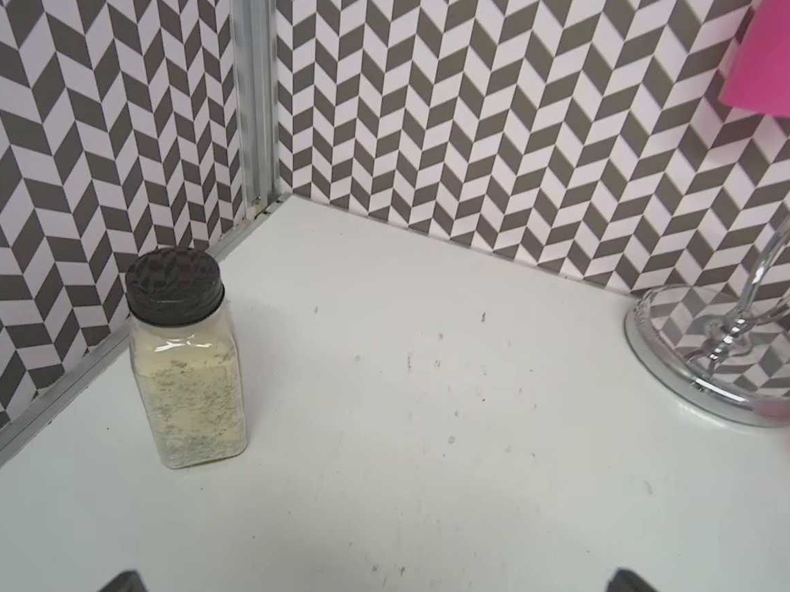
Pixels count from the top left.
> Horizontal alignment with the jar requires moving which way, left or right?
left
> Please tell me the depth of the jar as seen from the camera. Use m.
0.23 m
